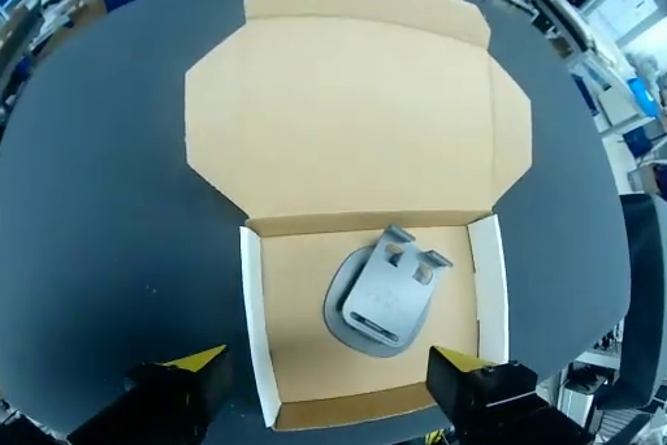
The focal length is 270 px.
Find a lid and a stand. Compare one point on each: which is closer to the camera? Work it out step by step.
Lid: pixel (355, 104), depth ≈ 16.2 cm
Stand: pixel (380, 302), depth ≈ 20.5 cm
Depths: 16.2 < 20.5
Closer to the camera: lid
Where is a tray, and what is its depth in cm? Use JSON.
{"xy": [291, 325], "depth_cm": 21.1}
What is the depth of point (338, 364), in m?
0.21
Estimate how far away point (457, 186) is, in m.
0.19
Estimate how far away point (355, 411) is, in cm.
18.7
